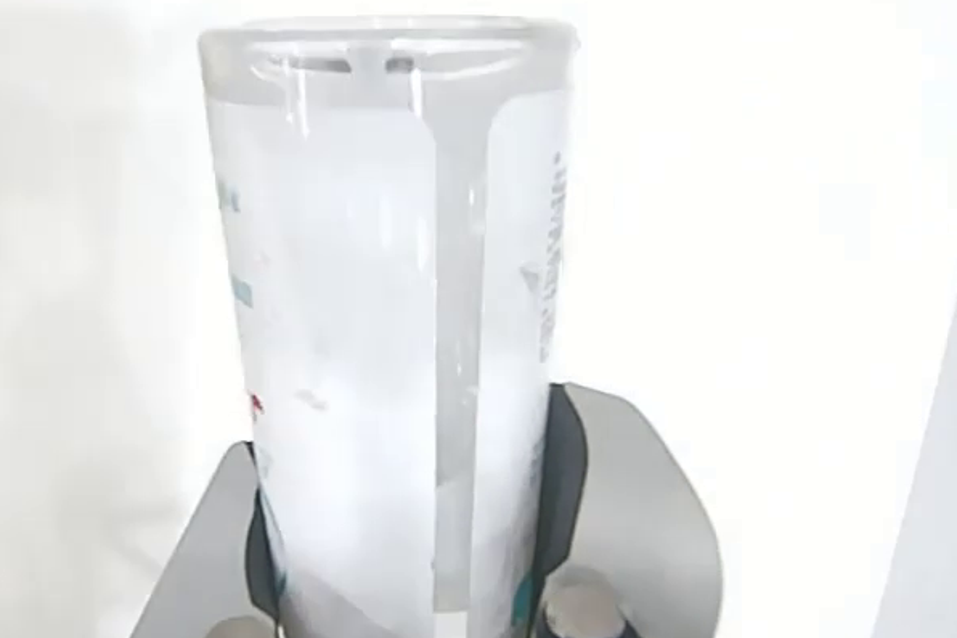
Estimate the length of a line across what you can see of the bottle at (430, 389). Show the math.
Physical size ≈ 3.5 cm
Edges: (246, 389), (548, 389)
Apparent size = 548 - 246 = 302 px
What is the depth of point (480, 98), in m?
0.069
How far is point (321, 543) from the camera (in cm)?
9.3
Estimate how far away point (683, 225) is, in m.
0.287
